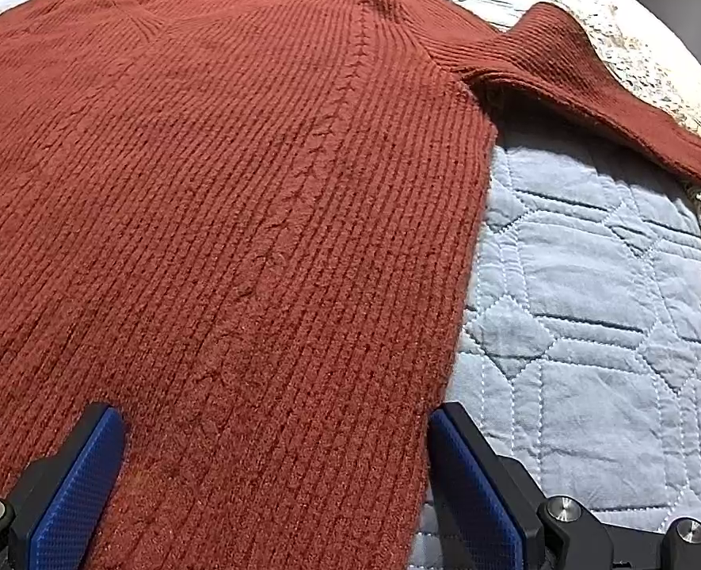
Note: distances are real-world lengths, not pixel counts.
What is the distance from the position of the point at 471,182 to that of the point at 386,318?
6.5cm

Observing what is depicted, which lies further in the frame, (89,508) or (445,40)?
(445,40)

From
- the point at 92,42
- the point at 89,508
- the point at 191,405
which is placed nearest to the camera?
the point at 89,508

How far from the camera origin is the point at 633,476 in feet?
0.352

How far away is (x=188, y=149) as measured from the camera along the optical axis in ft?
0.508

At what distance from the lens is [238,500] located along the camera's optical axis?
0.299ft

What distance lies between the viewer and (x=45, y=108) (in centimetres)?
16.9

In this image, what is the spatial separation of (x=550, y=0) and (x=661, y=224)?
0.274m

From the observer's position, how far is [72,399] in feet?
0.324

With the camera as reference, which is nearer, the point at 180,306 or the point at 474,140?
the point at 180,306

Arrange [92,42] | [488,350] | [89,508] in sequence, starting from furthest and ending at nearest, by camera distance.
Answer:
1. [92,42]
2. [488,350]
3. [89,508]

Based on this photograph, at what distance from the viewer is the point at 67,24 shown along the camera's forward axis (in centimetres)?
22.6

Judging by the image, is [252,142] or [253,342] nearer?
[253,342]

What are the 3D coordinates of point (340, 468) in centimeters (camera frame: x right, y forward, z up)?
(-0.1, 9.8, -3.9)

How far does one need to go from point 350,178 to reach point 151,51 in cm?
13.6

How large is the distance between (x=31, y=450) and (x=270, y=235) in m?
0.087

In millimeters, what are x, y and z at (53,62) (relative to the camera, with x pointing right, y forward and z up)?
(-152, 196, 120)

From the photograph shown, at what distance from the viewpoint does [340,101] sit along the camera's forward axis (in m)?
0.180

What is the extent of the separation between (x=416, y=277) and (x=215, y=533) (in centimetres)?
8.3

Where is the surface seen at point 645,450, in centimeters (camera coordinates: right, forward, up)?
(8.6, 11.2, -4.6)

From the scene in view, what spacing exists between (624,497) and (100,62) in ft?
0.896

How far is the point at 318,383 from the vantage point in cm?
10.9

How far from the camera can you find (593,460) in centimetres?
11.0
